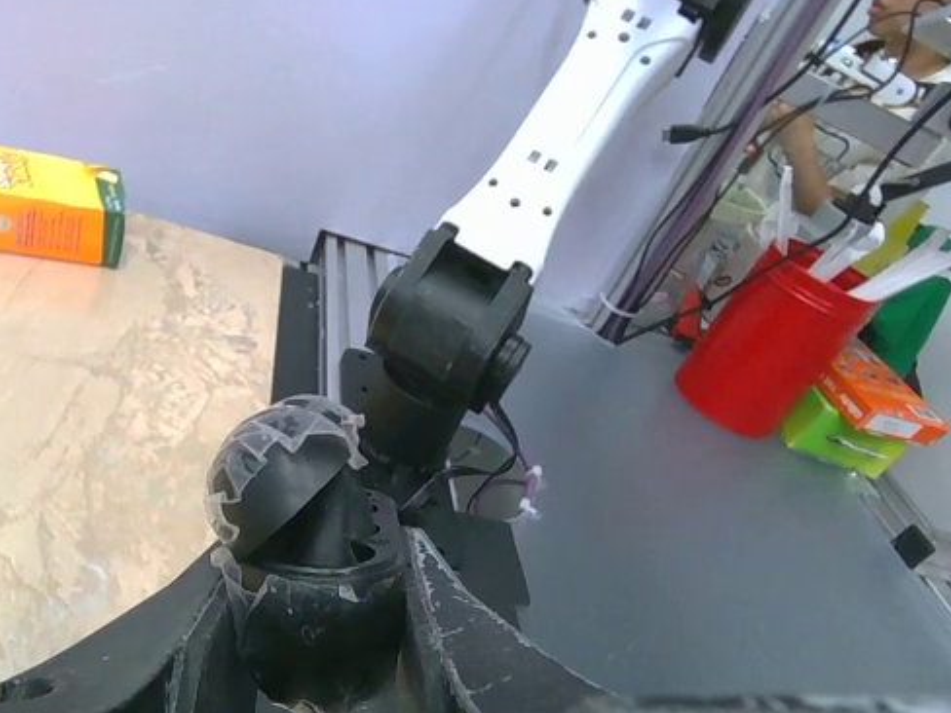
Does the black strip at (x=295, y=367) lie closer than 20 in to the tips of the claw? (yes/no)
Yes
